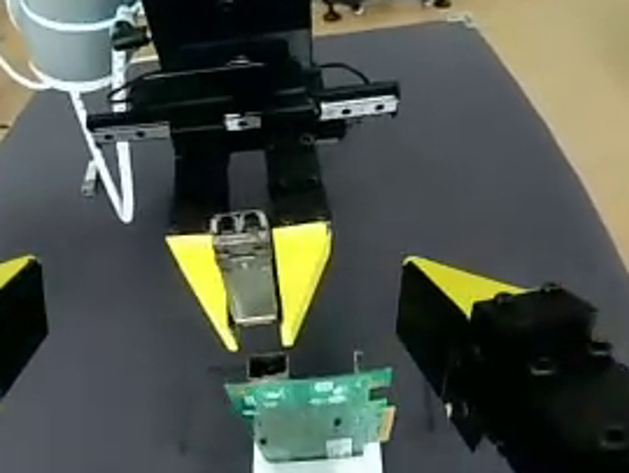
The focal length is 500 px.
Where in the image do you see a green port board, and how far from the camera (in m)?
(311, 411), 0.211 m

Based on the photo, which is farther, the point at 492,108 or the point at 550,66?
the point at 550,66

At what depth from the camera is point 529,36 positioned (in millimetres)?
2004

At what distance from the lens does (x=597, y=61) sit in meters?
1.807

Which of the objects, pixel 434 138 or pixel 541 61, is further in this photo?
pixel 541 61

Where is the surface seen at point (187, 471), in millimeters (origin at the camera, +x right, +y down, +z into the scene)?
(-76, 165, 299)

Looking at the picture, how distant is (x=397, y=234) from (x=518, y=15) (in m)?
2.249

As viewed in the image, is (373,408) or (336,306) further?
(336,306)

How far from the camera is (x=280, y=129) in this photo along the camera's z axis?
194 millimetres

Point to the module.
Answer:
(243, 262)

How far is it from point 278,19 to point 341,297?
0.805 ft

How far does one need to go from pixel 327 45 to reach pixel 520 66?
60.97 inches

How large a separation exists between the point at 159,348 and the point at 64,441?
10.8 centimetres

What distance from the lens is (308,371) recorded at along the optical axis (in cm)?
34.7

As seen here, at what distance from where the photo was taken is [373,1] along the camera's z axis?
7.925 feet

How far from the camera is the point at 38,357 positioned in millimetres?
362

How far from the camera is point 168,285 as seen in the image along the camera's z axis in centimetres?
41.0

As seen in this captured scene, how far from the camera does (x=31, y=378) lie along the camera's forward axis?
34.8 centimetres

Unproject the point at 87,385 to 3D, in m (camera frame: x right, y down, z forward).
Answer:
(-0.167, 0.127, 0.346)
